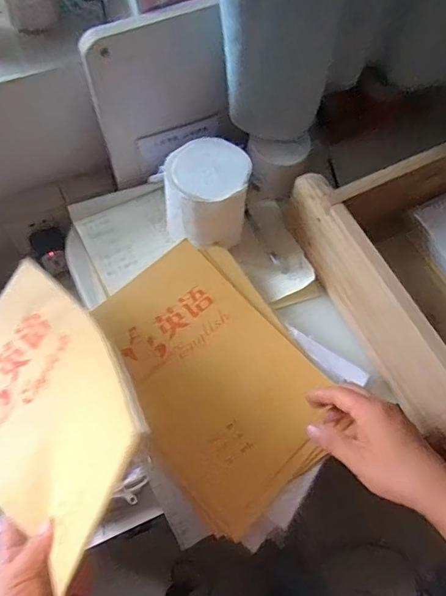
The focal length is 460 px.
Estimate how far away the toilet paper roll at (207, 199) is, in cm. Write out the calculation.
Endpoints: (207, 137), (207, 247)
Actual span: about 12.9 cm
Span in pixels = 247 - 137 = 110 px
Depth = focal length * actual span / span in pixels = 460 * 12.9 / 110 = 53.9 cm
